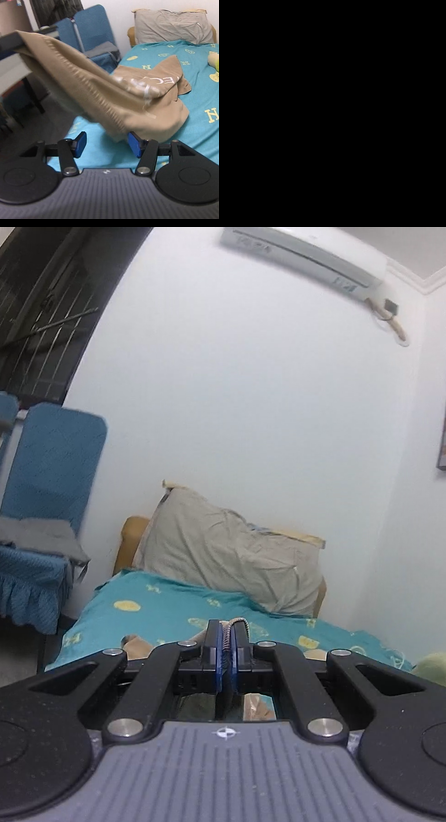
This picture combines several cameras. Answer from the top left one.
[INFO] the surface at (28, 107) distance from viewpoint: 1390 mm
[INFO] distance between the surface at (152, 159) and the grey crumpled pillow seen at (172, 25): 1009 mm
[INFO] depth of the bed seen at (206, 104): 263 mm
[INFO] viewer distance to the grey crumpled pillow seen at (172, 25): 691 mm
